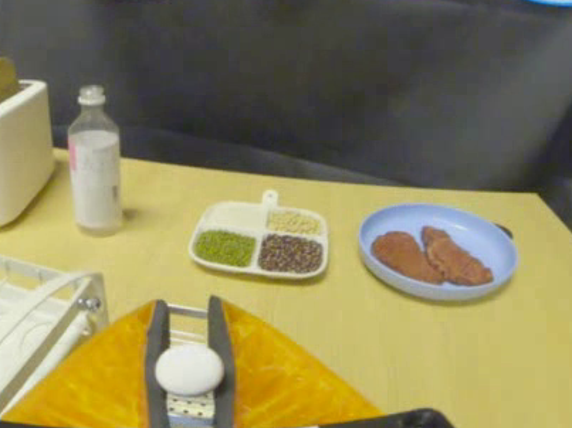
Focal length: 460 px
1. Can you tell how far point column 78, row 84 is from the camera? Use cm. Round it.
87 centimeters.
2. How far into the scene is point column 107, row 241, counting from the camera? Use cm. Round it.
54 centimeters.
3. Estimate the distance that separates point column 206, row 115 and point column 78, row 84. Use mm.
294 millimeters.
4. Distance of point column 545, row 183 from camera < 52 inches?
Yes.
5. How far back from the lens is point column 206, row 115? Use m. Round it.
0.87 meters.
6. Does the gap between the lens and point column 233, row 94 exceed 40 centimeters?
Yes.
